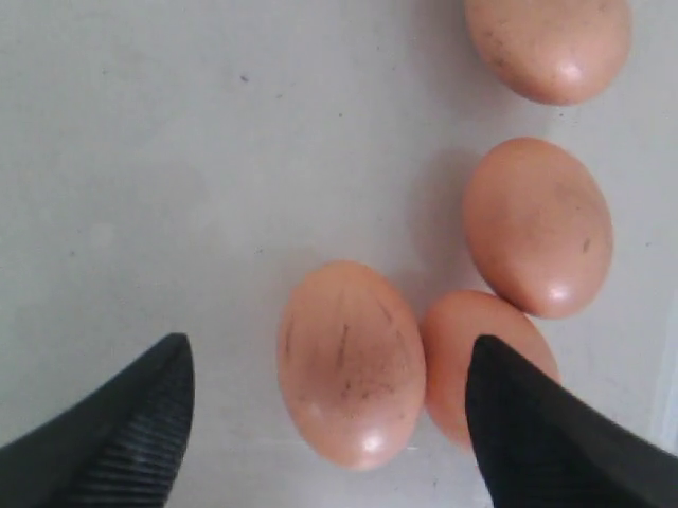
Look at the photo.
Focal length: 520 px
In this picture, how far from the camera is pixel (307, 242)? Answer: Roughly 174 millimeters.
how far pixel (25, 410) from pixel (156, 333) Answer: 42 millimeters
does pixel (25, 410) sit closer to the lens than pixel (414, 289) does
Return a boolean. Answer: true
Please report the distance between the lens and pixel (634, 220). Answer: Estimated at 210 millimeters.
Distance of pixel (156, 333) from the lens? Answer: The camera is 163 millimeters from pixel (156, 333).
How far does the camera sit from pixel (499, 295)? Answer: Maybe 158 millimeters.
